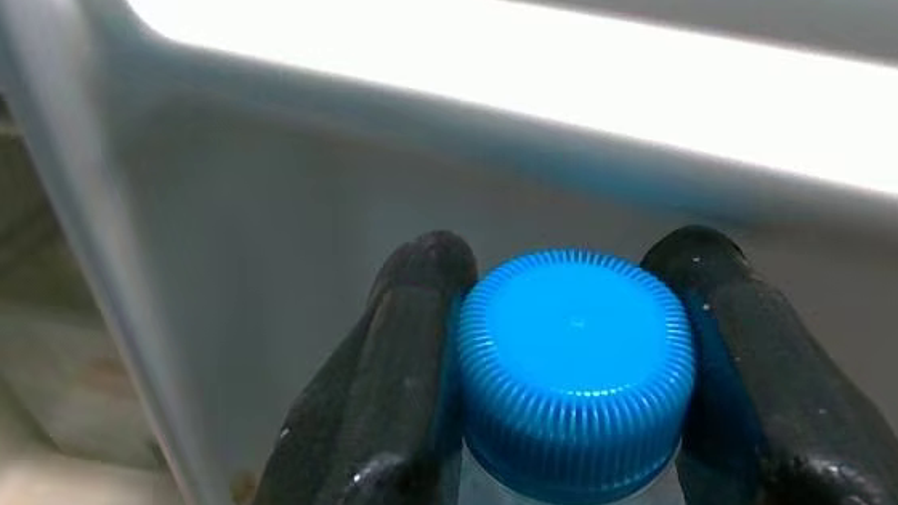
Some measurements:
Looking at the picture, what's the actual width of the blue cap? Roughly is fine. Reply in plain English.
Around 26 mm across.

